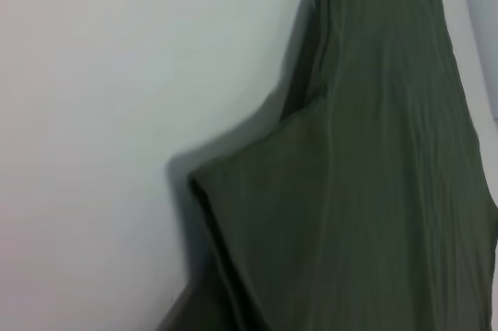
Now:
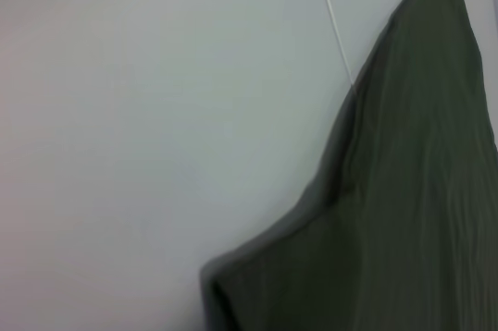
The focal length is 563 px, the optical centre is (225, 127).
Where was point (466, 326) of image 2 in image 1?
[432, 225]
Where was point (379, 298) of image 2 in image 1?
[349, 196]
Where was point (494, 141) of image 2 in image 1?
[452, 51]
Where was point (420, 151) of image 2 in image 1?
[382, 56]
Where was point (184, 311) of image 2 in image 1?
[155, 204]
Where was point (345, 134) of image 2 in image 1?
[307, 37]
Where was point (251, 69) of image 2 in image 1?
out of view
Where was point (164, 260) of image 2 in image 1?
[130, 153]
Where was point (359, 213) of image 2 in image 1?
[325, 111]
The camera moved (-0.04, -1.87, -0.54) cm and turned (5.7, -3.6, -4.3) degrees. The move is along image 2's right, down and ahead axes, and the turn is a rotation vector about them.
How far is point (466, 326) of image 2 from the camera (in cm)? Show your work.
Match in image 1: (432, 225)
Lens distortion: small
Corrected for the turn = (432, 225) rotated by (-5.7, 3.6, 4.3) degrees = (468, 305)
Shift in y = 305 − 326 = -21 px
Pixels from centre = 305 − 127 = 178 px
Depth = (focal length × move down − pixels from centre × move ahead) / shift = (563 × (-1.87) − 178 × (-0.54)) / (-21) = (-1052.81 − (-96.12)) / (-21) = -956.69 / (-21) = 45.6 cm
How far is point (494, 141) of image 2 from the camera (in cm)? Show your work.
Match in image 1: (452, 51)
Lens distortion: small
Corrected for the turn = (452, 51) rotated by (-5.7, 3.6, 4.3) degrees = (496, 125)
Shift in y = 125 − 141 = -16 px
Pixels from centre = 125 − 127 = -2 px
Depth = (focal length × move down − pixels from centre × move ahead) / shift = (563 × (-1.87) − (-2) × (-0.54)) / (-16) = (-1052.81 − 1.08) / (-16) = -1053.89 / (-16) = 65.9 cm
